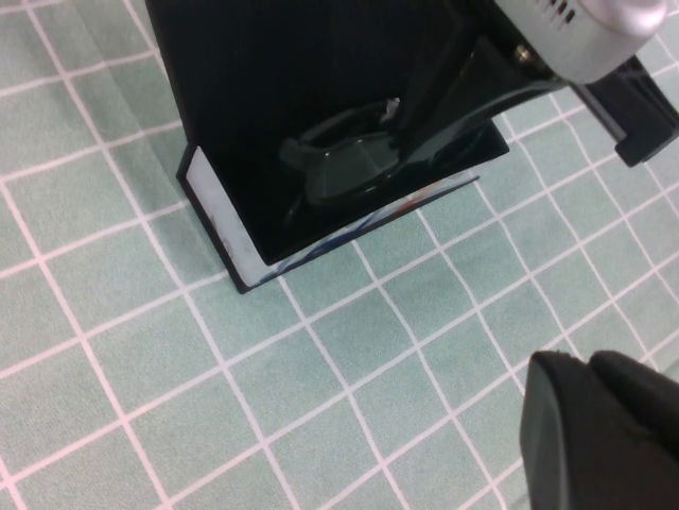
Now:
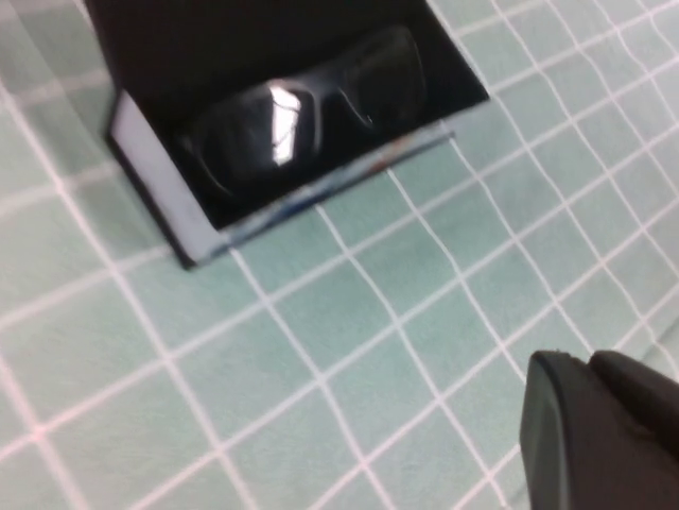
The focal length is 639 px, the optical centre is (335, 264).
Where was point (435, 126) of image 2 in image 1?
[461, 173]
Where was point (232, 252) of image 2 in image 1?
[279, 279]
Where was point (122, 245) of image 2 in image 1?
[190, 270]
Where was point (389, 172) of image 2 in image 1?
[418, 212]
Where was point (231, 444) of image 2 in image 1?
[273, 439]
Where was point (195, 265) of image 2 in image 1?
[248, 289]
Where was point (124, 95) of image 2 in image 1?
[199, 149]
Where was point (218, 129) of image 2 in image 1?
[273, 178]
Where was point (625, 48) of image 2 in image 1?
hidden
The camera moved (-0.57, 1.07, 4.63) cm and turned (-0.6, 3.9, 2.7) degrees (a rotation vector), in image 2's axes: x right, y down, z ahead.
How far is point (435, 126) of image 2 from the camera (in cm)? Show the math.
In image 1: (461, 173)
Lens distortion: small
With the camera's turn undone = (461, 173) rotated by (0.6, -3.9, -2.7) degrees = (412, 162)
Shift in y = 162 − 126 = 36 px
Pixels from centre = 162 − 264 = -102 px
Depth = (focal length × move down − pixels from centre × move ahead) ÷ shift = (639 × 1.07 − (-102) × 4.63) ÷ 36 = (683.73 − (-472.26)) ÷ 36 = 1155.99 ÷ 36 = 32.1 cm
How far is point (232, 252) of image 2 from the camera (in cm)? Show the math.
In image 1: (279, 279)
Lens distortion: small
With the camera's turn undone = (279, 279) rotated by (0.6, -3.9, -2.7) degrees = (235, 276)
Shift in y = 276 − 252 = 24 px
Pixels from centre = 276 − 264 = 12 px
Depth = (focal length × move down − pixels from centre × move ahead) ÷ shift = (639 × 1.07 − 12 × 4.63) ÷ 24 = (683.73 − 55.56) ÷ 24 = 628.17 ÷ 24 = 26.2 cm
